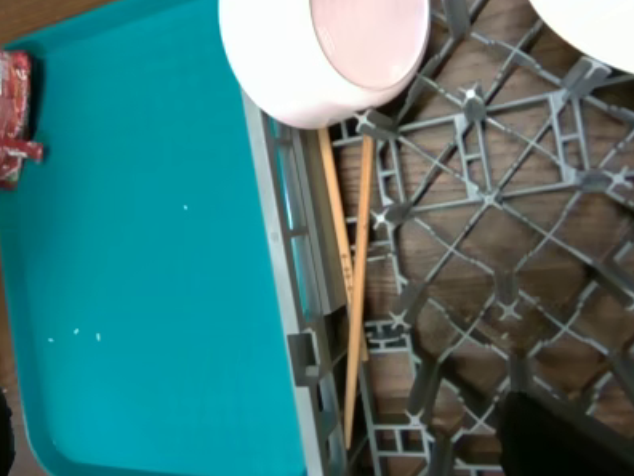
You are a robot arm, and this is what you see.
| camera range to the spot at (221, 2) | 25.1 centimetres |
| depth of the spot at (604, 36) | 23.2 centimetres |
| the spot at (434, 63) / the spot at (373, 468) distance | 26.2 centimetres |
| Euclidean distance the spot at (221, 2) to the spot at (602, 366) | 29.7 centimetres |
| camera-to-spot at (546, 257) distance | 32.9 centimetres |
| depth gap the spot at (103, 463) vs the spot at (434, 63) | 13.3 centimetres |
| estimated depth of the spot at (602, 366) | 32.6 centimetres |
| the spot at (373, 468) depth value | 34.7 centimetres |
